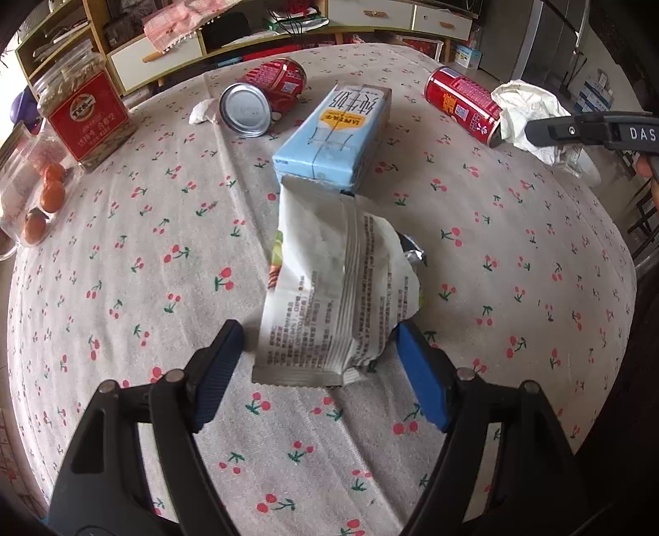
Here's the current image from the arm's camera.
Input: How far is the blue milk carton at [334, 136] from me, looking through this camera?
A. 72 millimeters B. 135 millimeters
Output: B. 135 millimeters
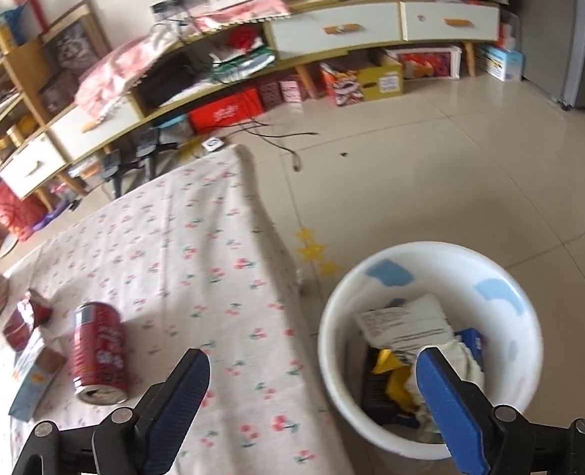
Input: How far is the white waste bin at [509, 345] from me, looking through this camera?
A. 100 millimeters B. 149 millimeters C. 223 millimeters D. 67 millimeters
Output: C. 223 millimeters
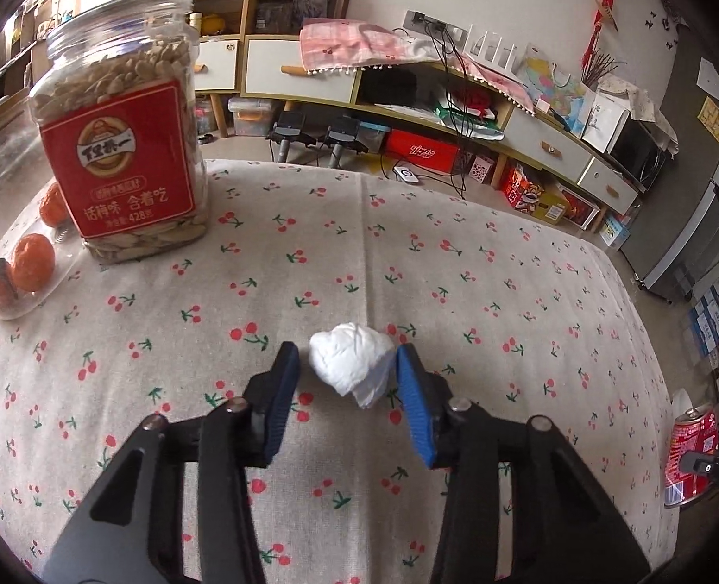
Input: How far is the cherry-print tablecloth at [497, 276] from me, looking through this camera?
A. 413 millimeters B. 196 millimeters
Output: B. 196 millimeters
